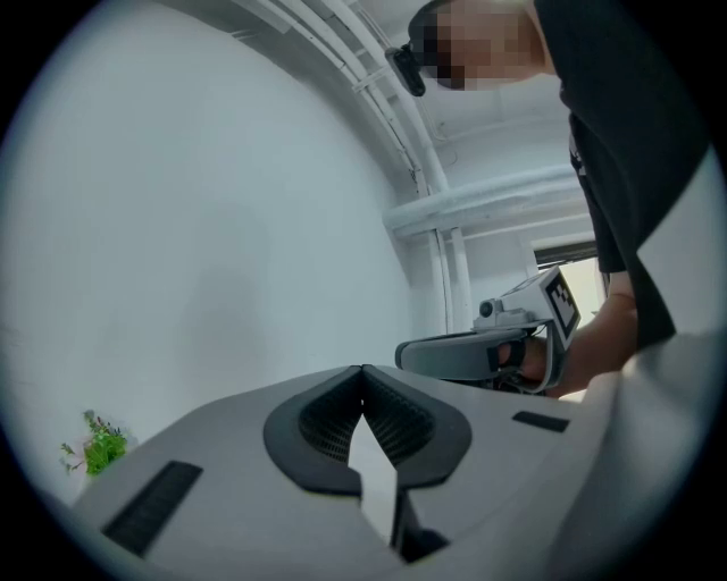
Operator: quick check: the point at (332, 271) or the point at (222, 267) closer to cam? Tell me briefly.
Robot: The point at (222, 267), it seems.
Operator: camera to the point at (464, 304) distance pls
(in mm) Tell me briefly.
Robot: Somewhere near 1096 millimetres.
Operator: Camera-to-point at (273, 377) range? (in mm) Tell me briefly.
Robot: About 452 millimetres from the camera.
